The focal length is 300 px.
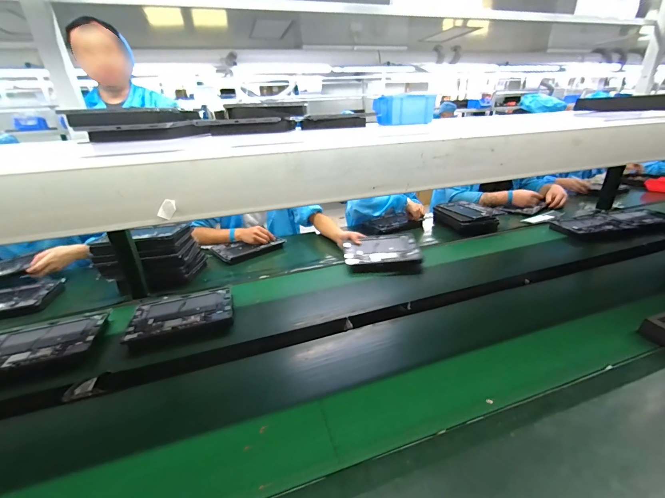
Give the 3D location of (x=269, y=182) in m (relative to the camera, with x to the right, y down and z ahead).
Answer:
(-0.054, -0.057, 0.258)

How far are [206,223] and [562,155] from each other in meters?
1.205

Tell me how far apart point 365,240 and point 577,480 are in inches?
32.01

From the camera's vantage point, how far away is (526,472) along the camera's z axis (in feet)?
1.424

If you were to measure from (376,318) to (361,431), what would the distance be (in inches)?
12.35

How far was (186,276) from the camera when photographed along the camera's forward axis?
3.241 feet

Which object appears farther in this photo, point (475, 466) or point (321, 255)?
point (321, 255)

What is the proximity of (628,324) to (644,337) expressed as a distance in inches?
1.85

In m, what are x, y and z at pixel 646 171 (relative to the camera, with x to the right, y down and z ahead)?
(2.054, -0.506, 1.962)

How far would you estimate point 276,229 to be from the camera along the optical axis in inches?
56.32

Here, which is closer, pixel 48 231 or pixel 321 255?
pixel 48 231

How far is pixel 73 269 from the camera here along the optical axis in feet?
3.545

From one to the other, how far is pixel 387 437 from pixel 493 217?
40.58 inches

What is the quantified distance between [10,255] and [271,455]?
132.1 centimetres

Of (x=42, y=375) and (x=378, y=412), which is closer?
(x=378, y=412)

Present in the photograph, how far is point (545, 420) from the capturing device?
19.70 inches

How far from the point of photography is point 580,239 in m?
1.253

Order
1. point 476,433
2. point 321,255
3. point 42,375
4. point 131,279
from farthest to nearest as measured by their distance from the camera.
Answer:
point 321,255
point 131,279
point 42,375
point 476,433

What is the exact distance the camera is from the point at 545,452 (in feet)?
1.496

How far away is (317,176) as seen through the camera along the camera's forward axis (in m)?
0.268

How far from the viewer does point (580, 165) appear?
35.7cm

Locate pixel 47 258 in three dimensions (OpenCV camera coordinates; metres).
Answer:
(-0.978, 0.032, 1.028)

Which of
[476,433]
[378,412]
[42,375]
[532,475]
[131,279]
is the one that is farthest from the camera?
[131,279]
